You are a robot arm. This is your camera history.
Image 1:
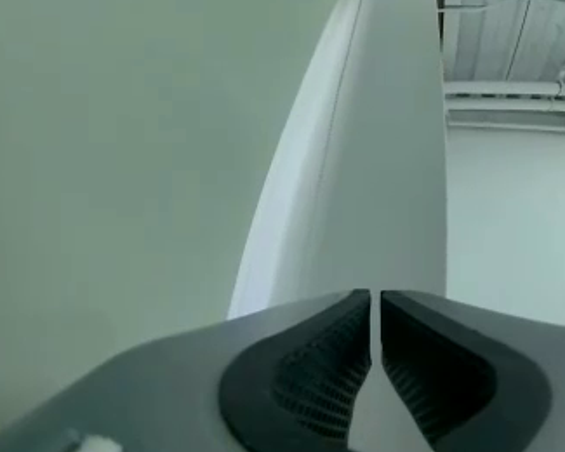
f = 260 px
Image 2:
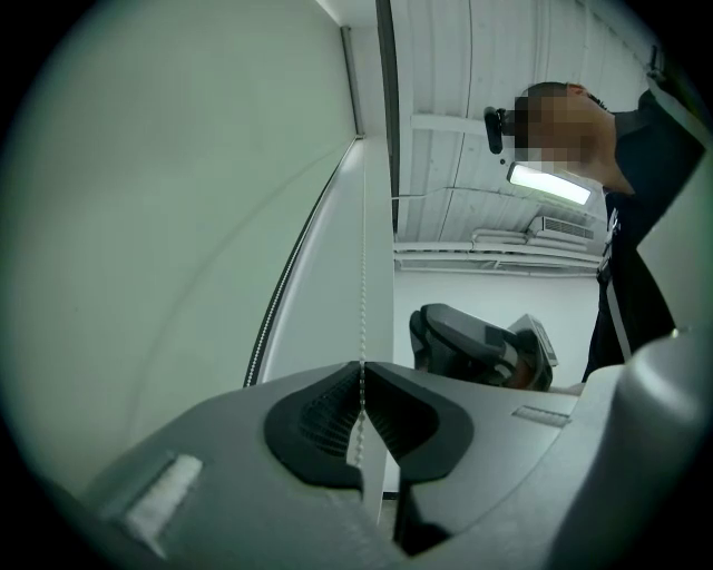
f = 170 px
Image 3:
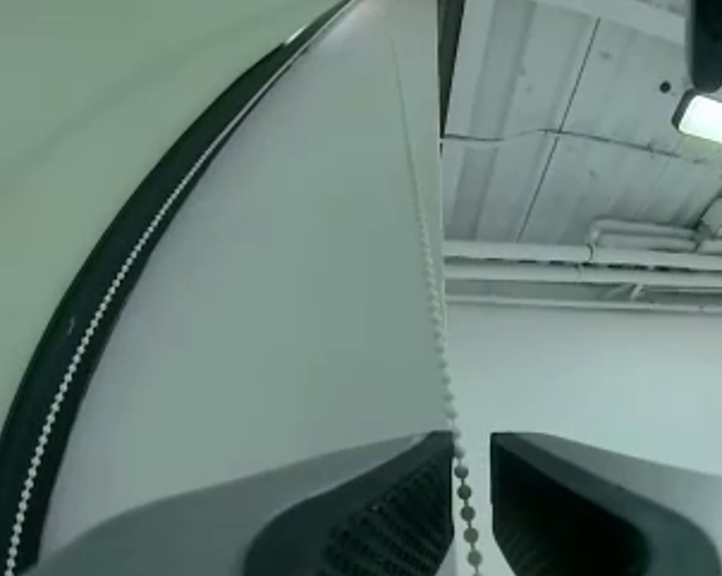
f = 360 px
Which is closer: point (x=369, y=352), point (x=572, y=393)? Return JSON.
{"answer": "point (x=369, y=352)"}
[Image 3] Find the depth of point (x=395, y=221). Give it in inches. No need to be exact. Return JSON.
{"answer_in": 11}
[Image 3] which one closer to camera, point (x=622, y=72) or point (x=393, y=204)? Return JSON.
{"answer": "point (x=393, y=204)"}
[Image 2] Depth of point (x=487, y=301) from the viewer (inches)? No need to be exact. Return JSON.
{"answer_in": 67}
